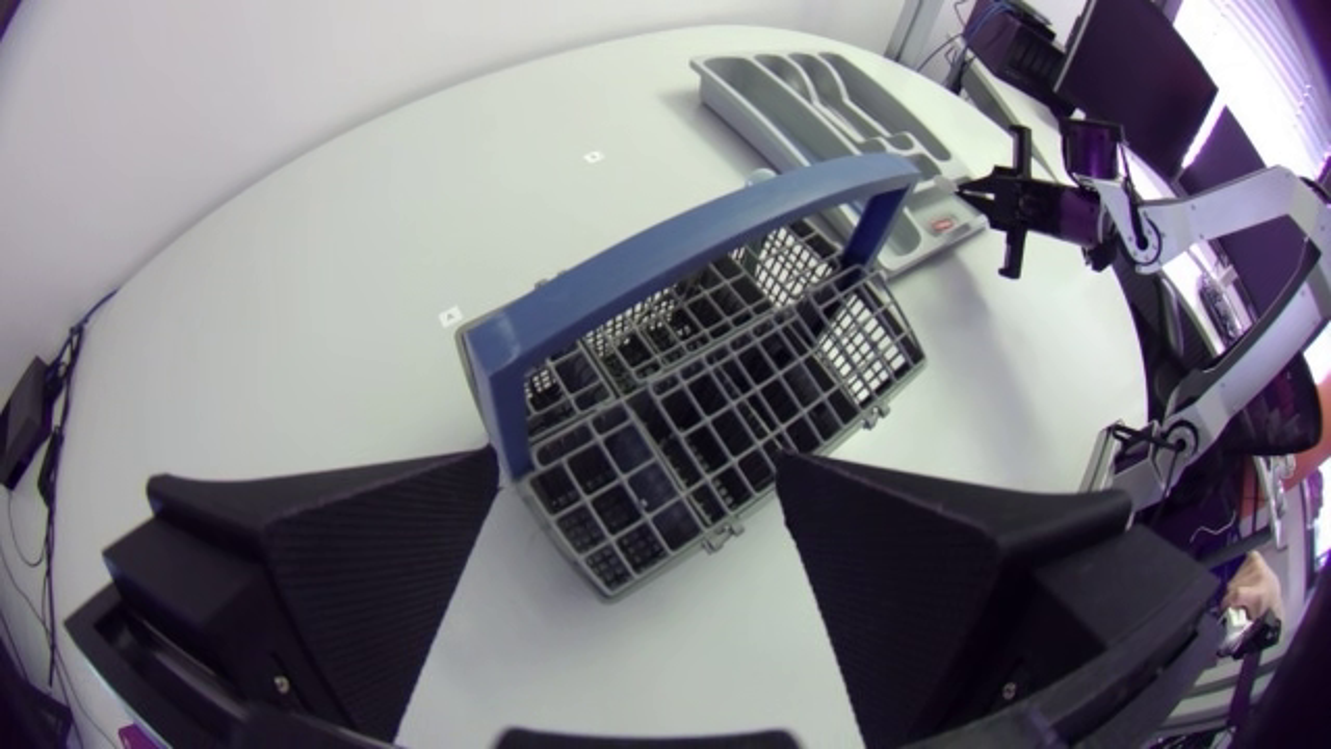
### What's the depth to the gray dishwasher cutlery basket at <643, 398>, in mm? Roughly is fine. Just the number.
213

